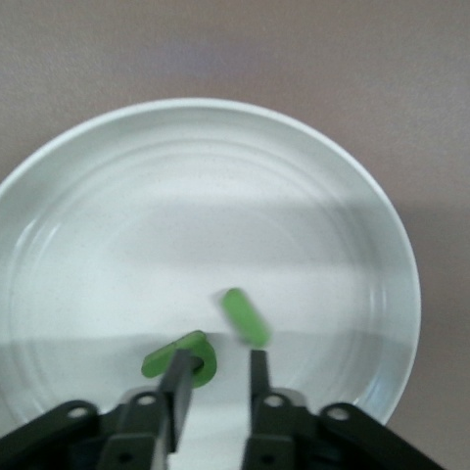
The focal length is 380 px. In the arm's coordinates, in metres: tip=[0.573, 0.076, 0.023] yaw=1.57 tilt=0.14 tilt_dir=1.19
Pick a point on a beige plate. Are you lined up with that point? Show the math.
Beige plate: at (49, 196)
Where the gripper would land: (219, 358)
Offset right in the picture: about -0.069 m
Offset up in the picture: about 0.078 m
Picture right, in the arm's axes = (cos(yaw), sin(yaw)) = (cos(1.57), sin(1.57)) = (0.001, 1.000)
Picture up, in the arm's axes = (-sin(yaw), cos(yaw)) = (-1.000, 0.001)
Move = offset right * picture right + offset up * picture up = -0.069 * (0.001, 1.000) + 0.078 * (-1.000, 0.001) = (-0.078, -0.069) m
New position = tip + move = (0.573, 0.076) + (-0.078, -0.069) = (0.495, 0.007) m
Length of the move = sqrt((-0.078)^2 + (-0.069)^2) = 0.104 m
Lined up (within 0.02 m)? 0.104 >= 0.02, so no
